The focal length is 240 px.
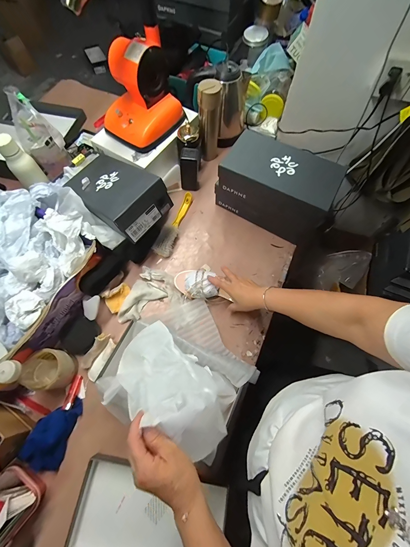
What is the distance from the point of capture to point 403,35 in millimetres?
586

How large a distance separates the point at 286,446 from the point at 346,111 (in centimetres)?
86.2

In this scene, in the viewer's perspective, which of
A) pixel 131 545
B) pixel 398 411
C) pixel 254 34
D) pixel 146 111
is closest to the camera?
pixel 398 411

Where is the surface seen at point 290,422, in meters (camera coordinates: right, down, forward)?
(0.128, 0.223, 0.367)

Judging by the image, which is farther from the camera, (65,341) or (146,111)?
(146,111)

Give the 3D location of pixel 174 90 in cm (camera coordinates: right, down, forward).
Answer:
(-10.9, -65.5, 88.0)

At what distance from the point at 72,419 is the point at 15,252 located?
414 mm

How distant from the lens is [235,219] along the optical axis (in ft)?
2.60

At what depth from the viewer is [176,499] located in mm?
314

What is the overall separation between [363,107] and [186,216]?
594 mm

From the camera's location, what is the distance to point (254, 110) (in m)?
0.91

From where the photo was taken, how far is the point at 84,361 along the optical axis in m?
0.61

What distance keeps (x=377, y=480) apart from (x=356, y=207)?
1.12 metres

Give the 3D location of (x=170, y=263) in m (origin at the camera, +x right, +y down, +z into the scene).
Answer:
(-0.103, -0.031, 0.741)

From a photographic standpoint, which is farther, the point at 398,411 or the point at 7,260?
the point at 7,260

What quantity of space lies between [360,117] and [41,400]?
1.16 metres

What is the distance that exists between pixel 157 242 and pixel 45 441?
1.778 feet

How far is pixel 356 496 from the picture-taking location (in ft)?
0.70

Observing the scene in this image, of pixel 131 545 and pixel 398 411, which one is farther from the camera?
pixel 131 545

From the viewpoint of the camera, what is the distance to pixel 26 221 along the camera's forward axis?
60.6 centimetres

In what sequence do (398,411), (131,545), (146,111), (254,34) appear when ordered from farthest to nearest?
(254,34) → (146,111) → (131,545) → (398,411)

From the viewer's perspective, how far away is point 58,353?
1.880ft

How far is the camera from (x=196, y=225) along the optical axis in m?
0.79
